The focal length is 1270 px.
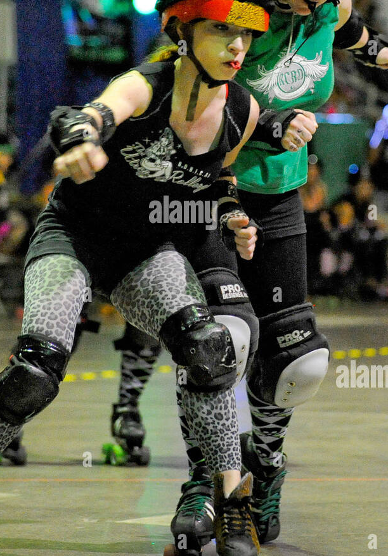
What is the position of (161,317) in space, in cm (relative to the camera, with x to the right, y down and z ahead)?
(-7, 9, 273)

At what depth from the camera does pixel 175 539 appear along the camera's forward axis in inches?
116

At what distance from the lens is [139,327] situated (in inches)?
113

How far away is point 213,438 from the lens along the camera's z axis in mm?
2699

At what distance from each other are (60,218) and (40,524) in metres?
0.93

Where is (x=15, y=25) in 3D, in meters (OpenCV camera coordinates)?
(-1.66, -2.35, 11.72)

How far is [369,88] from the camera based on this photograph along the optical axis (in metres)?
15.0

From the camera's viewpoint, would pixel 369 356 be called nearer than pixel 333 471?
No

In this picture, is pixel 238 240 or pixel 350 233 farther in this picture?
pixel 350 233

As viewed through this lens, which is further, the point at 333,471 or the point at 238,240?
the point at 333,471

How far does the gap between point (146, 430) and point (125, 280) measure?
2337mm

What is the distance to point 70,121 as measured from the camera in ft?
8.41

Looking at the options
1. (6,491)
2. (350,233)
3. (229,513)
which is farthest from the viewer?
(350,233)

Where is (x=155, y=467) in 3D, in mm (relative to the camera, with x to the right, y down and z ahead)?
(-131, 646, 4335)

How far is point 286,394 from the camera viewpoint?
128 inches

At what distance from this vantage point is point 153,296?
2.75 metres

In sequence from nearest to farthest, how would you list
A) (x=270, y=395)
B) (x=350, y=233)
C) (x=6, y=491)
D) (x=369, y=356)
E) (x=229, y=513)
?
(x=229, y=513) → (x=270, y=395) → (x=6, y=491) → (x=369, y=356) → (x=350, y=233)

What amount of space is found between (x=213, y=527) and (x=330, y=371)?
14.0 ft

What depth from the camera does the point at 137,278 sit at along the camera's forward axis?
2.81 meters

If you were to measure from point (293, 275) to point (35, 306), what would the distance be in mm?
836

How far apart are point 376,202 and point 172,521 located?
11.0 metres

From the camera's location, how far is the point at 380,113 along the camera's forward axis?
1459 cm

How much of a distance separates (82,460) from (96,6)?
8.59 metres
